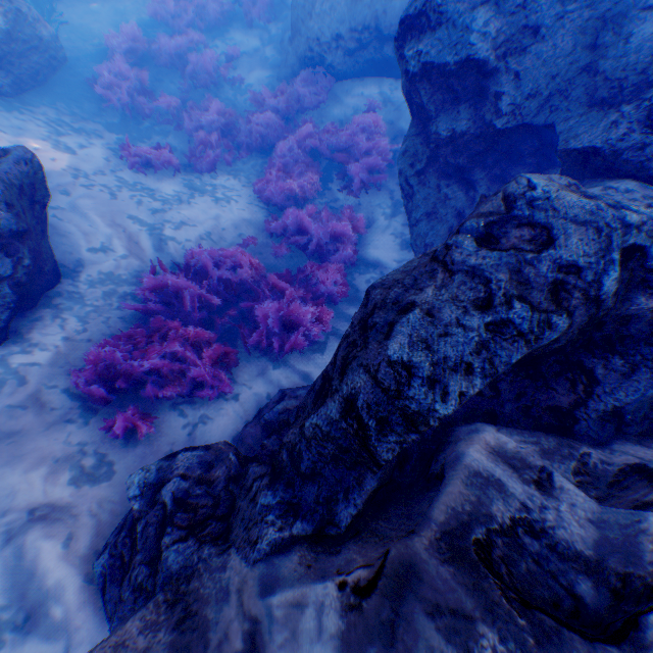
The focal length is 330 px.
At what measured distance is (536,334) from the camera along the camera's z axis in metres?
1.99

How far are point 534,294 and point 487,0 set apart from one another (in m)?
4.65

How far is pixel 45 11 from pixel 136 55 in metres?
3.50

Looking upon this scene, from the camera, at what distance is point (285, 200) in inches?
303

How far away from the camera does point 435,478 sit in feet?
7.75

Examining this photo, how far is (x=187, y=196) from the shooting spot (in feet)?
24.8

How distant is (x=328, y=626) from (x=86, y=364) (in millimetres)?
4482

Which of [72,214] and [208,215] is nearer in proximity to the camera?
[72,214]

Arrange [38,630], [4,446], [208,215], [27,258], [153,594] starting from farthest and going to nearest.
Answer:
1. [208,215]
2. [27,258]
3. [4,446]
4. [38,630]
5. [153,594]

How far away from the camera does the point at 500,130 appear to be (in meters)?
4.60

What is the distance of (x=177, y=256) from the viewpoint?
249 inches

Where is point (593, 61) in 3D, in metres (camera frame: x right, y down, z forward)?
(3.32, -3.29, 4.06)

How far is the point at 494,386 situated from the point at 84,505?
158 inches

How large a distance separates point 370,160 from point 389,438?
7.34 meters

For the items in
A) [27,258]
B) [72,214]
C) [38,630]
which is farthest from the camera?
[72,214]

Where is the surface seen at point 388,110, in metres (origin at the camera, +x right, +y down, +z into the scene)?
(1.62, -5.67, 8.58)

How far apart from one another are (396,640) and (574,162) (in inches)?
204

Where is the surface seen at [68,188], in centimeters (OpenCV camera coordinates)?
(-512, -275, 648)

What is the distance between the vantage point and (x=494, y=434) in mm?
2451

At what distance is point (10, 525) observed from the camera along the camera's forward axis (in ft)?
9.65

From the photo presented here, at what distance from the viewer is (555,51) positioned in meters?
4.16

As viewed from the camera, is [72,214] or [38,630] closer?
[38,630]

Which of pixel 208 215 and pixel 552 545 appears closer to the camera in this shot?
pixel 552 545
